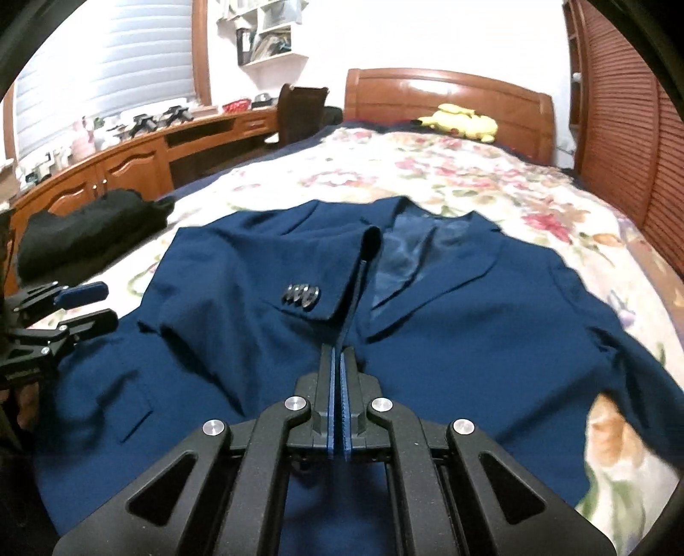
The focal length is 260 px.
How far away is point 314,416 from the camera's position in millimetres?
74

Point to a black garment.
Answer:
(86, 231)

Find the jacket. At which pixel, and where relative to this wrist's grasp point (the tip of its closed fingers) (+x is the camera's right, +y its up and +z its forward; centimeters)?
(491, 342), offset (13.3, -1.4, 6.4)

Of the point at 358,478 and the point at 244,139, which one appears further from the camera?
the point at 244,139

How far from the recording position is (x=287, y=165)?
0.81 meters

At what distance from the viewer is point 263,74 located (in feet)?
5.55

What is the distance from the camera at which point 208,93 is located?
1.38 m

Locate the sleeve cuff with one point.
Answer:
(342, 278)

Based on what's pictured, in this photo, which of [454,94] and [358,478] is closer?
[358,478]

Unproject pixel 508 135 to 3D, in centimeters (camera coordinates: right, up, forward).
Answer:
(107.9, 92.1, 118.3)

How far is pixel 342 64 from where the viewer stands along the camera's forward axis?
1.45m

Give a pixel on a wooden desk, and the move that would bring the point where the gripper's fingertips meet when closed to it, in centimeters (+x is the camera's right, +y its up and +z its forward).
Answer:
(141, 149), offset (-88.5, 65.0, 71.9)

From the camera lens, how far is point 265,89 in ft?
5.85

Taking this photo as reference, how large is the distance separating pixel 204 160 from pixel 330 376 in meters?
1.59

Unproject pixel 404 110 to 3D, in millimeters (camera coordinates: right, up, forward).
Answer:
(456, 1131, 1409)

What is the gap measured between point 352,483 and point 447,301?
0.578 feet

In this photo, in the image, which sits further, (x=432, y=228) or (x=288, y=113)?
(x=288, y=113)

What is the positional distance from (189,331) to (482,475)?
189 millimetres

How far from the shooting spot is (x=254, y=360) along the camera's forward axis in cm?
16.6

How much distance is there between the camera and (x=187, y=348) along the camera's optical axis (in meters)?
0.19

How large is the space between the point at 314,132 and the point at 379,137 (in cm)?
39.6
